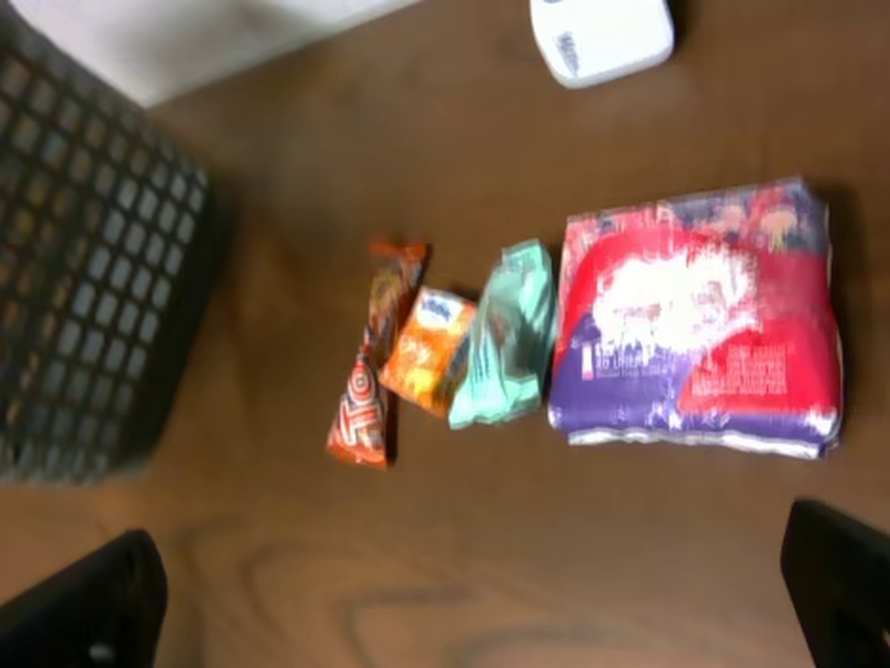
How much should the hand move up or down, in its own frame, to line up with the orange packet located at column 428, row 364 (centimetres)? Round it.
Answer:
11 centimetres down
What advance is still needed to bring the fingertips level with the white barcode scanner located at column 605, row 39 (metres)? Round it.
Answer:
0.39 metres
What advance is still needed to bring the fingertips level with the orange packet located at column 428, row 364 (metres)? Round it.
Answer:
0.29 metres
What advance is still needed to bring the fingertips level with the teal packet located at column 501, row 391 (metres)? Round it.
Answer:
0.23 metres
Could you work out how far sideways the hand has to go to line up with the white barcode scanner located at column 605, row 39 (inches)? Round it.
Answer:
4 inches right
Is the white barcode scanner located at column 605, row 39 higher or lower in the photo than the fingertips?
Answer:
higher
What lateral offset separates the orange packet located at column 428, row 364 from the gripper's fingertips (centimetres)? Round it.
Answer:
2 centimetres left
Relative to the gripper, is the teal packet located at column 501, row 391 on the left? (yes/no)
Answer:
no
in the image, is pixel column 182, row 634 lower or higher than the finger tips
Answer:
lower
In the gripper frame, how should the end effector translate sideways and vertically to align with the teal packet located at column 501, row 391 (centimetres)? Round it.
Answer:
2 centimetres right, 10 centimetres down
